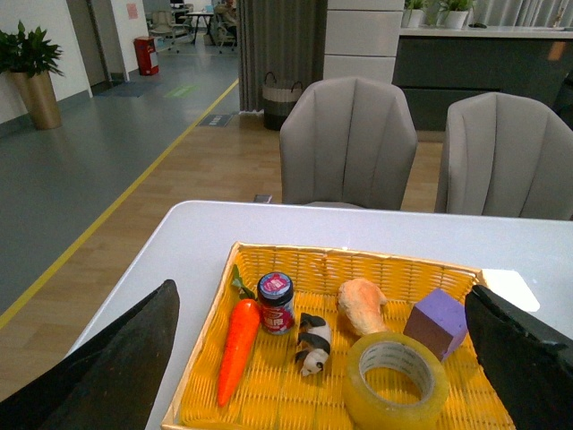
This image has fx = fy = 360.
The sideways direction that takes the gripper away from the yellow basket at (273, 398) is right.
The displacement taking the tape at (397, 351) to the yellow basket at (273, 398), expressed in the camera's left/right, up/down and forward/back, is 14.7 cm to the left, 4.9 cm down and 1.2 cm back.
